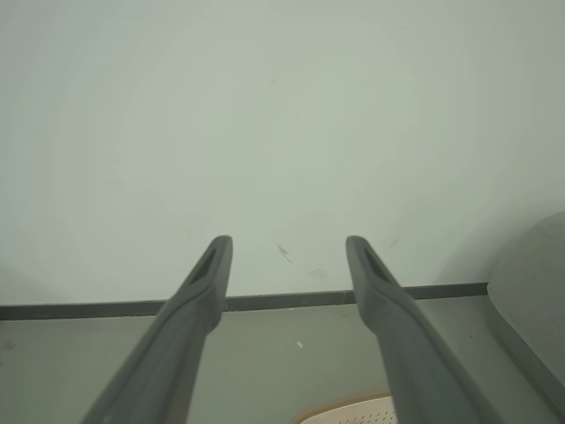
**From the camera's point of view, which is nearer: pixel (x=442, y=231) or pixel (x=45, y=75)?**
Going with pixel (x=45, y=75).

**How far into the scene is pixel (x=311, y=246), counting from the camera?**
Maybe 0.658 m.

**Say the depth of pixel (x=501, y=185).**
About 0.596 m.

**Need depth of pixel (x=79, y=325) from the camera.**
Approximately 0.595 m.

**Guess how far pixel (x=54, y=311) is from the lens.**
It's about 0.619 m away.

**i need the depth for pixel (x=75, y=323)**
0.599 m or so.

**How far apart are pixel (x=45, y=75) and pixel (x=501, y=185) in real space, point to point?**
Around 0.864 m.

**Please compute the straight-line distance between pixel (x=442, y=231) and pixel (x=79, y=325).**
Estimated: 0.813 m.

